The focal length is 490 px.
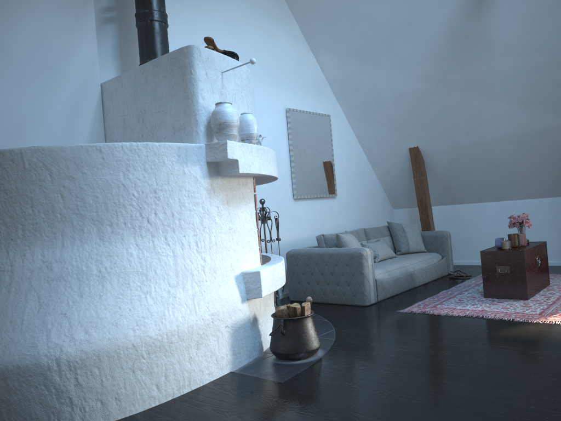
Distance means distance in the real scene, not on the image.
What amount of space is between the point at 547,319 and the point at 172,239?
10.1ft

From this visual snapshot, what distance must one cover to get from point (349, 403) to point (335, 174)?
15.6 ft

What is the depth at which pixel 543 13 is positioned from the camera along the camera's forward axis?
5199 mm

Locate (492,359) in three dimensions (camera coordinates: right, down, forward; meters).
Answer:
(1.37, 0.97, 3.15)

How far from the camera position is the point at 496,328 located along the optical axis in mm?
3873

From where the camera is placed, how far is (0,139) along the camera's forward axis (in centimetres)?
355

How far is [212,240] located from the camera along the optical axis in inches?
134

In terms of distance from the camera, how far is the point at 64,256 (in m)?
2.90

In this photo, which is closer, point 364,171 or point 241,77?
point 241,77

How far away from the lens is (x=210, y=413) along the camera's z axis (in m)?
2.68

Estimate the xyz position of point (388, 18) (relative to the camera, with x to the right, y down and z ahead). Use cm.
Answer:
(134, -237, 601)

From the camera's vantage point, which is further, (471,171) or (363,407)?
(471,171)

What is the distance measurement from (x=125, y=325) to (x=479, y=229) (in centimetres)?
611

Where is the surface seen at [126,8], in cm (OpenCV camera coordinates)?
(-147, -193, 464)

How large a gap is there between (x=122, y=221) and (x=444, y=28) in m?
4.60

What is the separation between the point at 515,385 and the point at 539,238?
4.86 metres

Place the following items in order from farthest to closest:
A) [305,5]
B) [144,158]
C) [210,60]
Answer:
[305,5], [210,60], [144,158]

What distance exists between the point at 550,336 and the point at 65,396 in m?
3.25

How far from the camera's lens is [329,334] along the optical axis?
13.6 feet

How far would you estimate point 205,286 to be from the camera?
3.27 meters

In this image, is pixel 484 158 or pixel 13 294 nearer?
pixel 13 294

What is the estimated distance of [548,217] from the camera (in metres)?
6.81

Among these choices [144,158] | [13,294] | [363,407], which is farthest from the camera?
[144,158]
